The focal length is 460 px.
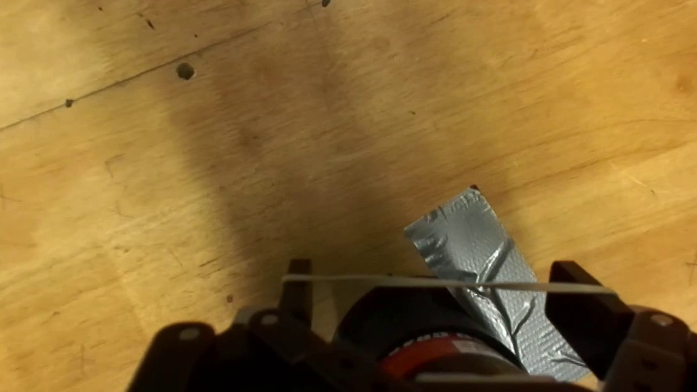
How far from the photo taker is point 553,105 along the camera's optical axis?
256 mm

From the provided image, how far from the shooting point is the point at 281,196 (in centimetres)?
25.8

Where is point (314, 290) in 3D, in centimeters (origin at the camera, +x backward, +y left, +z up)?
(-25.7, 1.9, -5.4)

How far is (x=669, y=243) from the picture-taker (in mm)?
254

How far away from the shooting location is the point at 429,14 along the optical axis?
254 millimetres

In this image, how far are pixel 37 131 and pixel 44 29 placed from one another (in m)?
0.06

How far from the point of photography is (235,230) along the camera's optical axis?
259 millimetres

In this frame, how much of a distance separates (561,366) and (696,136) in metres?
0.15

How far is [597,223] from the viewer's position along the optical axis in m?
0.26

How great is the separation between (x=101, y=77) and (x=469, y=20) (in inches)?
8.08

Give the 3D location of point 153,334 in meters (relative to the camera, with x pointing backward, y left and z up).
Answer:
(-0.257, 0.111, -0.078)

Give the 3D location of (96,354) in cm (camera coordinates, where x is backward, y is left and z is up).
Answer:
(-25.7, 14.3, -9.0)

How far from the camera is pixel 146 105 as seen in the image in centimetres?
25.9

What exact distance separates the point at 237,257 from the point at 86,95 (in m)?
0.12

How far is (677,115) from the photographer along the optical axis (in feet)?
0.84

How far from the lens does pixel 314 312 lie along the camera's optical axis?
0.840 feet

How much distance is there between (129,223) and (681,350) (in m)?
0.25

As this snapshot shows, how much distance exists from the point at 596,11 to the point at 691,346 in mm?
203
